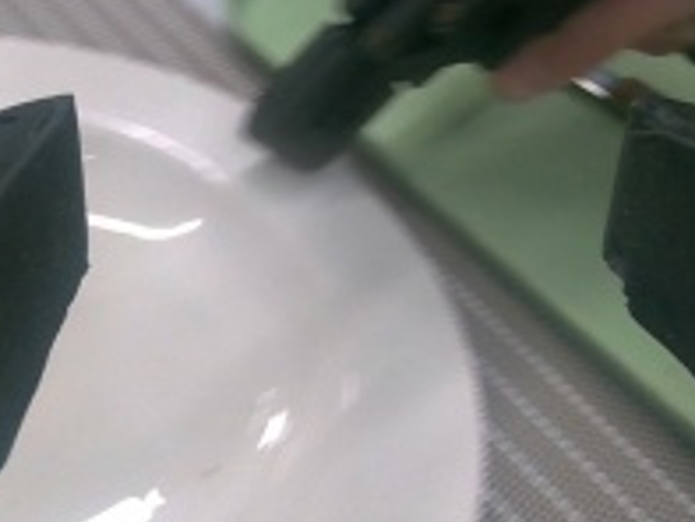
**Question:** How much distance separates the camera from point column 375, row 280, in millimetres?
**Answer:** ~190 millimetres

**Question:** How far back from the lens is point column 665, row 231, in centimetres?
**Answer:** ~10.1 centimetres

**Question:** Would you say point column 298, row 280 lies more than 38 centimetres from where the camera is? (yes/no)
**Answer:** no

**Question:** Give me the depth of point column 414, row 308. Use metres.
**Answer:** ~0.184 metres

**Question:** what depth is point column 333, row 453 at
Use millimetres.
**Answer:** ~170 millimetres

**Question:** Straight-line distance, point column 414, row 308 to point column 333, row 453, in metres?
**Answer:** ~0.039 metres

